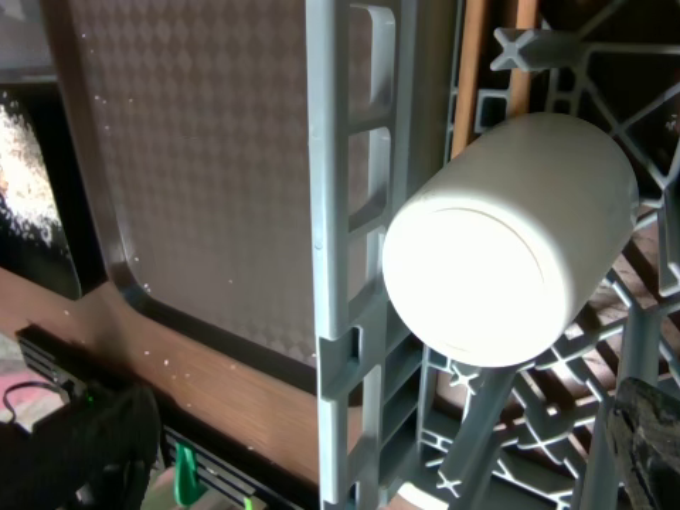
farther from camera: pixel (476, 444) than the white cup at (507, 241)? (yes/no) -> Yes.
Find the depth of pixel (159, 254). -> Roughly 40.4 cm.
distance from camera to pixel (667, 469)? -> Roughly 6.9 cm.
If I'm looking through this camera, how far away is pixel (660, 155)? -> Roughly 16.5 cm.
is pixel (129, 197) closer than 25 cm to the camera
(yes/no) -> No.
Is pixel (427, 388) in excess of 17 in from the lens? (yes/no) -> No.
